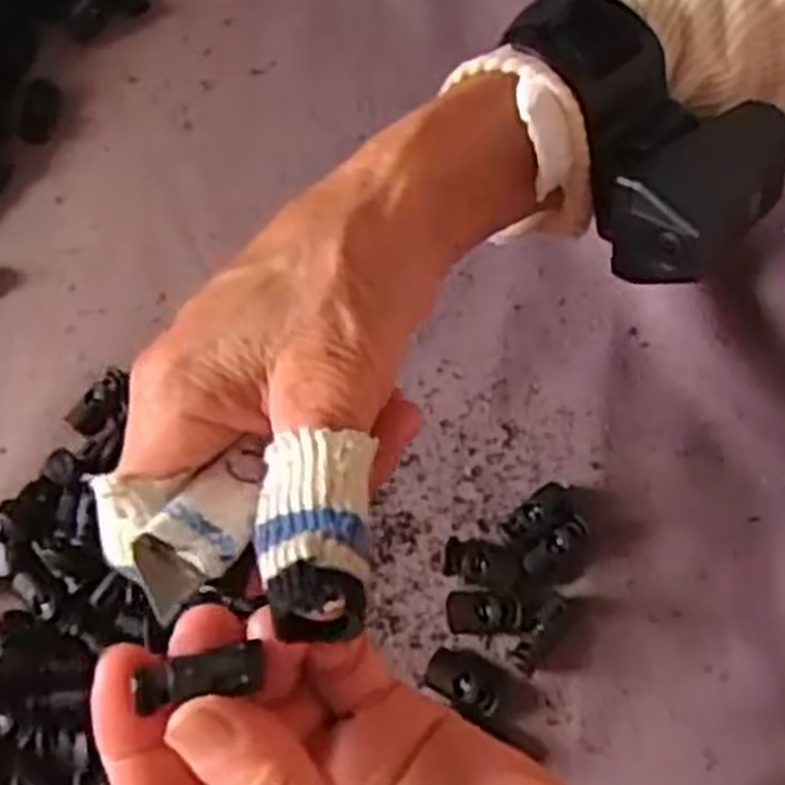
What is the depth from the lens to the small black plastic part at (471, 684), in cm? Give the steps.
Opposite edges: (430, 656), (505, 706)
True size across the line of sight: about 3.0 cm
Size in the image = sqrt((505 - 430)^2 + (706 - 656)^2) = 90 px
Focal length: about 980 px
Depth = focal length * true size / size in the image = 980 * 3.0 / 90 = 32.7 cm
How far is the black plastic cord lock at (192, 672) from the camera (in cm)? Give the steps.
Opposite edges: (133, 691), (266, 664)
True size across the line of sight: about 2.9 cm
Size in the image = sqrt((266 - 133)^2 + (691 - 664)^2) = 136 px
Depth = focal length * true size / size in the image = 980 * 2.9 / 136 = 20.9 cm
